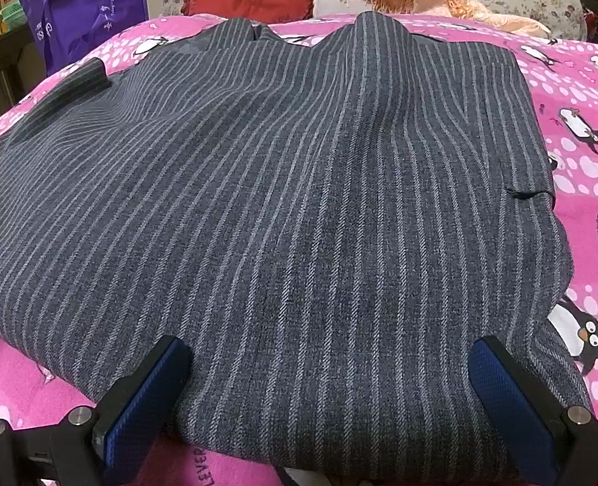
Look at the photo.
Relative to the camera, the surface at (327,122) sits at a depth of 178 millimetres.
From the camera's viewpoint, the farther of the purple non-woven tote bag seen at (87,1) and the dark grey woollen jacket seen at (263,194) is the purple non-woven tote bag.
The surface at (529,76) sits 258 millimetres from the camera.
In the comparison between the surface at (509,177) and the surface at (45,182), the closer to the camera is the surface at (509,177).
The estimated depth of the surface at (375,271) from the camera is 122 millimetres.
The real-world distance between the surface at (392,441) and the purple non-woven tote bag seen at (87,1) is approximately 900 millimetres.
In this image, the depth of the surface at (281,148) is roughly 172 millimetres.
